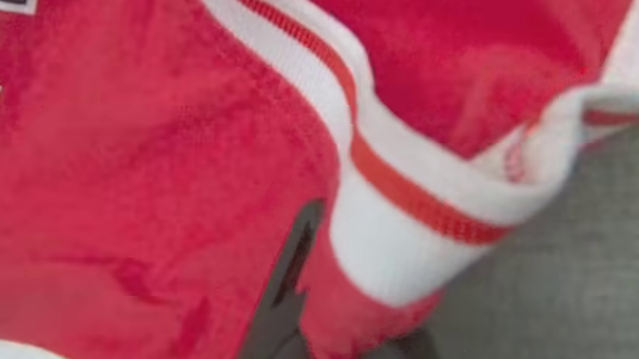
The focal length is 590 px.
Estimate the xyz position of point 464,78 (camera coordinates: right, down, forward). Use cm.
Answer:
(2.5, -1.8, 10.0)

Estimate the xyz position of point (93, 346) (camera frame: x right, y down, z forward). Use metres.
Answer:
(-0.048, 0.035, 0.125)

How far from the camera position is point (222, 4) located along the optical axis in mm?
113

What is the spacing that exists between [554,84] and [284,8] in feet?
0.16

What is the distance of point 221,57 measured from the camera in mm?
117

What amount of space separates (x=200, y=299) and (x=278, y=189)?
2.7 centimetres

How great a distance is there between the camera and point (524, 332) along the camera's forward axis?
0.10 m

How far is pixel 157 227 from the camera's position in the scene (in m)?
0.12

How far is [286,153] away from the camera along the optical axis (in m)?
0.11

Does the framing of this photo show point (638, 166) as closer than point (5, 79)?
Yes

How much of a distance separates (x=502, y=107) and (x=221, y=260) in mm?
60

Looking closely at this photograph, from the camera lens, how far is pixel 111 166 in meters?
0.13

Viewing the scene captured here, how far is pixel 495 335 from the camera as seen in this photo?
4.02 inches

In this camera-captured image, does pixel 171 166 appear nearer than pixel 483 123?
No

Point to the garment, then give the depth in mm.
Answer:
[103, 79], 129 mm

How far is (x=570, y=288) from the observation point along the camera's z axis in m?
0.10
